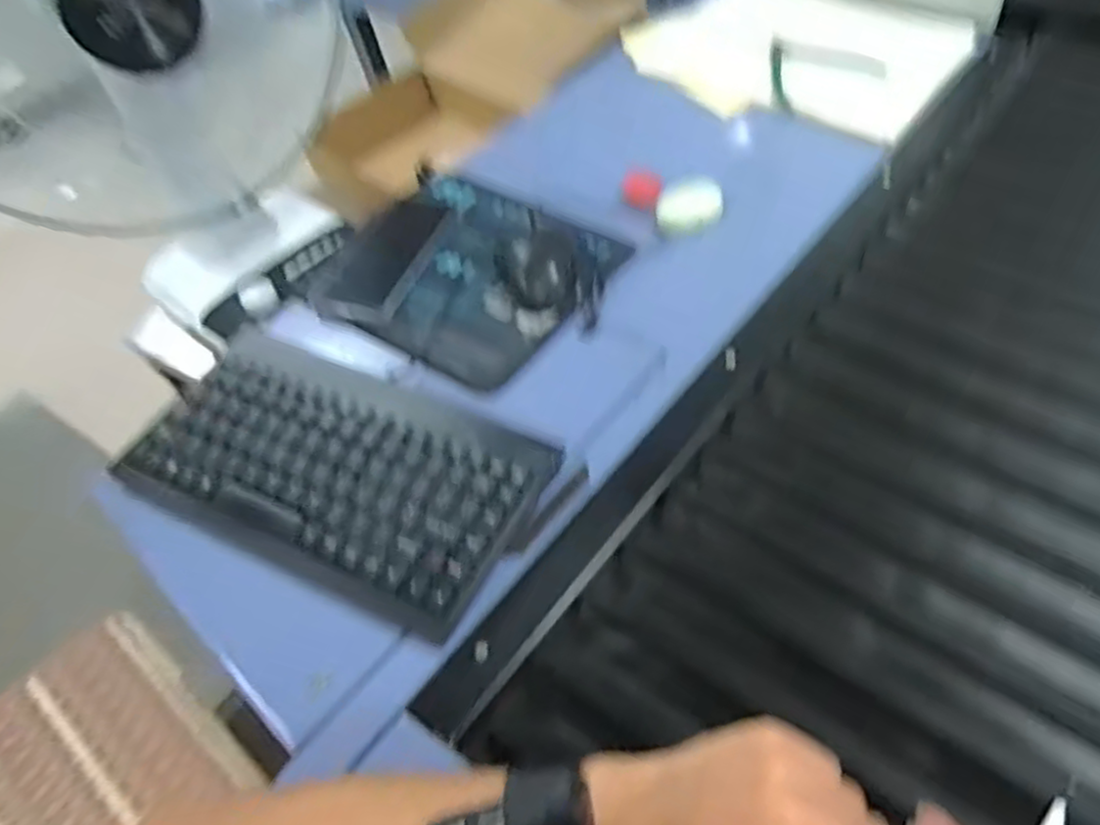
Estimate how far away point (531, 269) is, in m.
0.602
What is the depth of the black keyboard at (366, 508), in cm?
49.5
